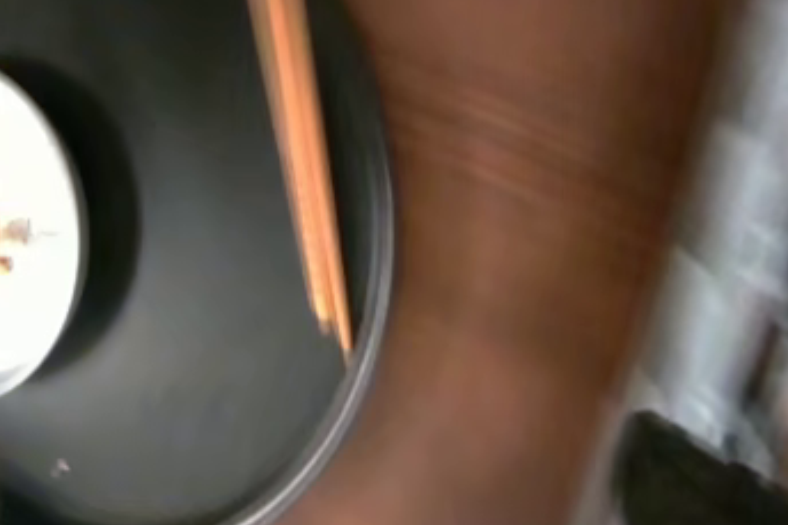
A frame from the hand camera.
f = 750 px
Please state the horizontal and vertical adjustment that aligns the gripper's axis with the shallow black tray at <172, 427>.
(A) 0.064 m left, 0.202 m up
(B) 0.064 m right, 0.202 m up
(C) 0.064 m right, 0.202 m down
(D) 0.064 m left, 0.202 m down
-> D
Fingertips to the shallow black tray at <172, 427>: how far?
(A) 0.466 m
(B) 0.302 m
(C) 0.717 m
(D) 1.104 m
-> B
